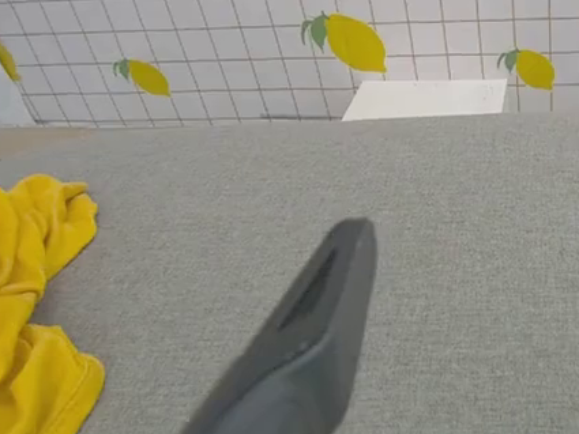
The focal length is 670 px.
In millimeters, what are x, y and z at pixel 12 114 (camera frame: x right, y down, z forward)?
(-431, -169, 1223)

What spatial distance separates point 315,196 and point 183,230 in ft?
0.235

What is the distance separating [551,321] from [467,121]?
0.631ft

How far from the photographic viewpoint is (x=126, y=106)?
114.2cm

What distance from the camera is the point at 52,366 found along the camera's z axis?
0.957ft

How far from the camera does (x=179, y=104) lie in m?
1.106

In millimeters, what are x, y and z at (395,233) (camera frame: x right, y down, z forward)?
(53, 8, 337)

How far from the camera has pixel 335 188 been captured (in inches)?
15.18

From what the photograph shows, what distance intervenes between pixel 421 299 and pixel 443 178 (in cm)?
9.8

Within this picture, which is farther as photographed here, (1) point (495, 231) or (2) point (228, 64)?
(2) point (228, 64)

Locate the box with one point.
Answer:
[425, 98]

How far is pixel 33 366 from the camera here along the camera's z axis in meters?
0.286

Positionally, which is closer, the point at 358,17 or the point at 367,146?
the point at 367,146

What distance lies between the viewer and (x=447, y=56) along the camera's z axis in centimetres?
90.9

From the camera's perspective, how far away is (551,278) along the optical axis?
0.282 meters

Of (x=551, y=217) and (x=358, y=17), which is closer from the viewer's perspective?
(x=551, y=217)

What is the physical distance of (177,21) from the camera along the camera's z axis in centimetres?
101.4

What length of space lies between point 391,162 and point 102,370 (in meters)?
0.186
